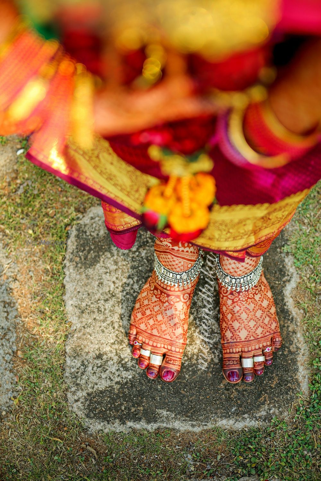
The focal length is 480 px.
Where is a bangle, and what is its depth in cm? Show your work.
Position in the image: (240, 144)
Edge pixels: (218, 121), (274, 167)
Apparent span = √((274 - 218)² + (167 - 121)²) = 72 px
Actual span ≈ 7.2 cm
Depth = focal length × actual span / apparent span = 480 × 7.2 / 72 = 48.0 cm
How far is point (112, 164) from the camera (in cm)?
58.0
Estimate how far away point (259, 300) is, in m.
0.815
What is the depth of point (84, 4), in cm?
41.2
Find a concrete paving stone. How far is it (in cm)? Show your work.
Position in the image: (197, 380)
Edge pixels: (66, 303), (295, 398)
Apparent span = √((295 - 66)² + (398 - 303)²) = 248 px
Actual span ≈ 43.3 cm
Depth = focal length × actual span / apparent span = 480 × 43.3 / 248 = 83.8 cm
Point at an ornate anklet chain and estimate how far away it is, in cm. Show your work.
Position in the image: (179, 276)
Edge pixels: (157, 276), (201, 268)
Apparent span = √((201 - 157)² + (276 - 268)²) = 45 px
Actual span ≈ 7.3 cm
Depth = focal length × actual span / apparent span = 480 × 7.3 / 45 = 77.9 cm
